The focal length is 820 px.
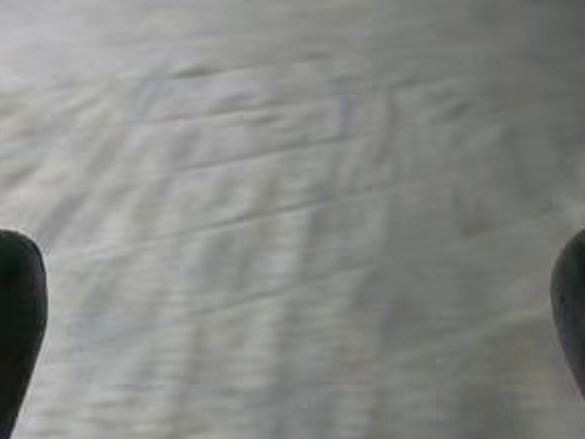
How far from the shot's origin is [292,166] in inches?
33.39

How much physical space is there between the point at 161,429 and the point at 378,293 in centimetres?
24.5

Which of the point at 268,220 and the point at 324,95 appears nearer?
the point at 268,220

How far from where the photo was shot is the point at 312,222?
774 millimetres

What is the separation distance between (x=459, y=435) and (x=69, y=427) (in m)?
0.274

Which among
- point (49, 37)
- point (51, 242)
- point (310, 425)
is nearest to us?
point (310, 425)

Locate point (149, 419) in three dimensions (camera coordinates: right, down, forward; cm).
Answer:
(-9.7, 13.5, 54.7)

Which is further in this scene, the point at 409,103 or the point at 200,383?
the point at 409,103

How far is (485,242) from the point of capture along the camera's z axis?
805 mm

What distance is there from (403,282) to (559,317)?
627 mm

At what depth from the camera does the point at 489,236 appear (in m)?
0.816

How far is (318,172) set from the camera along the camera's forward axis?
850mm

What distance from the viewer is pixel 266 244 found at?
729 mm

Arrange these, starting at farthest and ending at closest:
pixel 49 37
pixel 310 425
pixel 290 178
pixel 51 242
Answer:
pixel 49 37 > pixel 290 178 > pixel 51 242 > pixel 310 425

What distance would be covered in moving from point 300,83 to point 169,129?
21.6cm

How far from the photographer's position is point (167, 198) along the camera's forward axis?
75.8 centimetres

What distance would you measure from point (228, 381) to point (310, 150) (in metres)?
0.356

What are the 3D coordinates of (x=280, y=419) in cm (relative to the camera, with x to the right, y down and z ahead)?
(-0.9, 14.0, 57.0)

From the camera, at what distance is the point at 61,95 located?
2.870 feet

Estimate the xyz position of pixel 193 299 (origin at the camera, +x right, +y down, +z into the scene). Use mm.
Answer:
(-80, 64, 652)

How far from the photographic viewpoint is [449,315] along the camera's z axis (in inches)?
27.69

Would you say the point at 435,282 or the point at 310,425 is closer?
the point at 310,425

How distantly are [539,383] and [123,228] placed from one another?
14.48 inches
